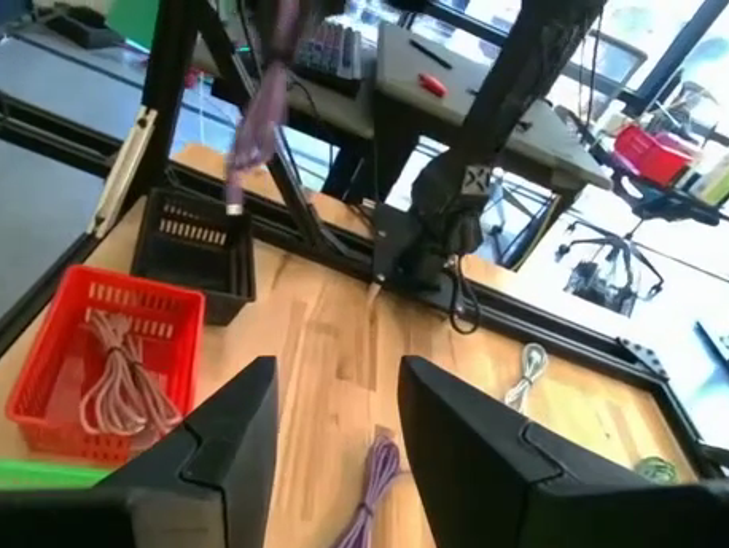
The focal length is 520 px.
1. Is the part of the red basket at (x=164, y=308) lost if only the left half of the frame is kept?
no
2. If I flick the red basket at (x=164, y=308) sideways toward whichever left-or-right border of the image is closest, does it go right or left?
left
